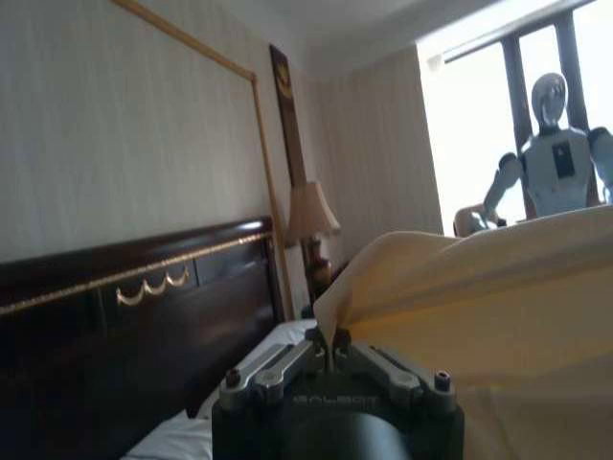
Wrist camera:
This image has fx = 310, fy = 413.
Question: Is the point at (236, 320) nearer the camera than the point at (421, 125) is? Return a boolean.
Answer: True

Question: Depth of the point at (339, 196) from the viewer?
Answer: About 3.74 m

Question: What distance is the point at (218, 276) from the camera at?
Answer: About 1.60 m

